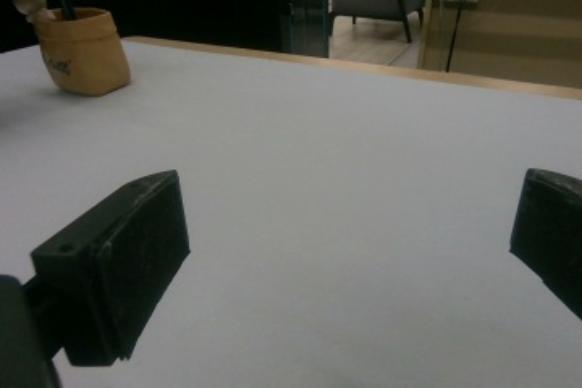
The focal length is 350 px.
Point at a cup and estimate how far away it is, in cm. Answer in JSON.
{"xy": [81, 46], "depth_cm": 35.8}
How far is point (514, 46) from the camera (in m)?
1.357
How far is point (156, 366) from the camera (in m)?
0.145
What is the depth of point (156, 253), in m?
0.076
